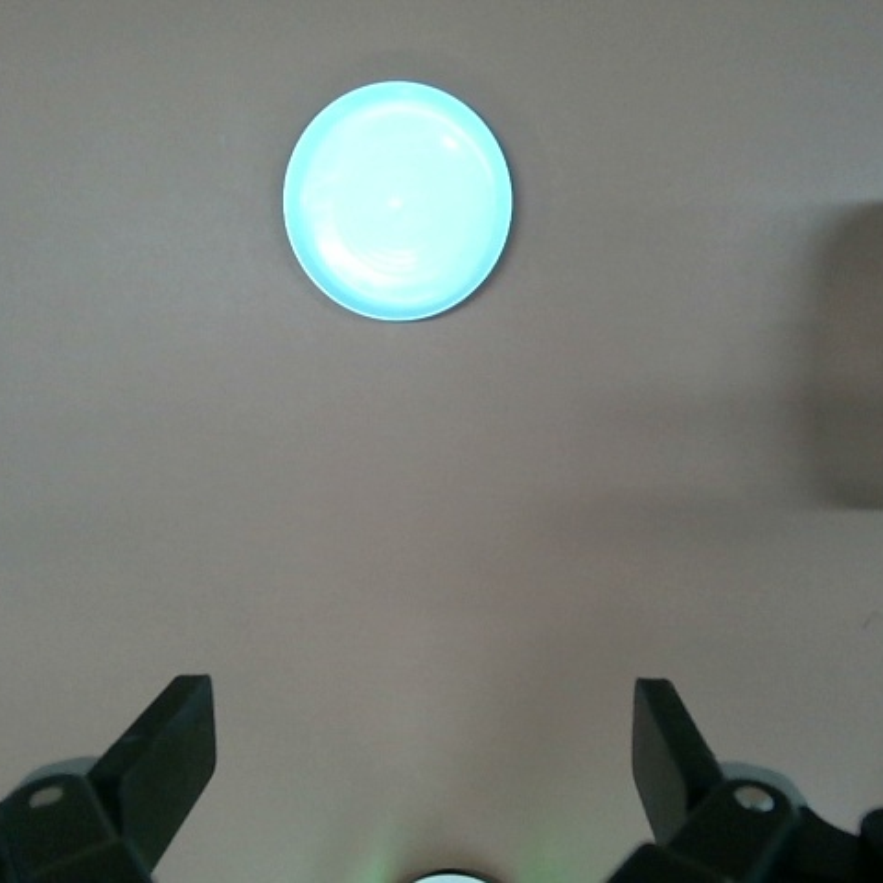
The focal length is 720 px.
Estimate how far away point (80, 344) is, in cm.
62.4
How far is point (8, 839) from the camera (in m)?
0.095
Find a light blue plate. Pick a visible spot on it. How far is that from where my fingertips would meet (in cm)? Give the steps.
Where the fingertips would meet: at (422, 719), depth ≈ 16.4 cm
Light blue plate: at (398, 179), depth ≈ 58.2 cm
Forward = object depth - fingertip depth = 58.2 - 16.4 = 41.8 cm
Right of the fingertips ≈ -4.6 cm
Down from the fingertips ≈ -28.3 cm
Straight-line distance = √(forward² + right² + down²) = √(41.8² + (-4.6)² + (-28.3)²) = 50.7 cm
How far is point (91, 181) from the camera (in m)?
0.598
